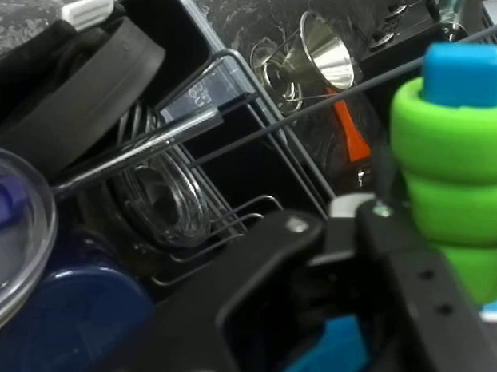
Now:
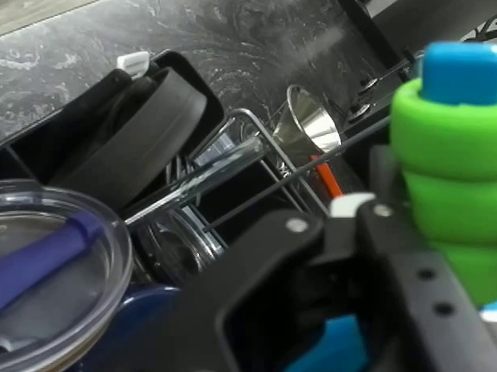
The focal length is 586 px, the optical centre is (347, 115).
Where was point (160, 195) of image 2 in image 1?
[109, 156]
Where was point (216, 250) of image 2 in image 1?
[201, 191]
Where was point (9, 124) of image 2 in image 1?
out of view
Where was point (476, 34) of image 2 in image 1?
out of view
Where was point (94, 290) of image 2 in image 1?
[14, 263]
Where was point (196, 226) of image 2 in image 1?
[181, 160]
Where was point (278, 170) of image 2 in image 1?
[266, 116]
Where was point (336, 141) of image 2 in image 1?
[349, 75]
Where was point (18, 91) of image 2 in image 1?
[10, 3]
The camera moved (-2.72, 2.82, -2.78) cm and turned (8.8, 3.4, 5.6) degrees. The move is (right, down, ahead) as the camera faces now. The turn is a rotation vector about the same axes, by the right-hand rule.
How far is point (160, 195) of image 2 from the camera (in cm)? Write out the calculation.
In image 1: (109, 156)
Lens distortion: small
Without the rotation = (109, 156) rotated by (-8.8, -3.4, -5.6) degrees = (70, 277)
Shift in x = 70 − 160 = -90 px
Pixels from centre = 70 − 347 = -277 px
Depth = (focal length × move right − pixels from centre × move ahead) / shift = (586 × (-2.72) − (-277) × (-2.78)) / (-90) = (-1593.92 − 770.06) / (-90) = -2363.98 / (-90) = 26.3 cm
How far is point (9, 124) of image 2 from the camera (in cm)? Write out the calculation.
In image 1: out of view, so can't triangulate
Estimated depth ≈ 44.6 cm
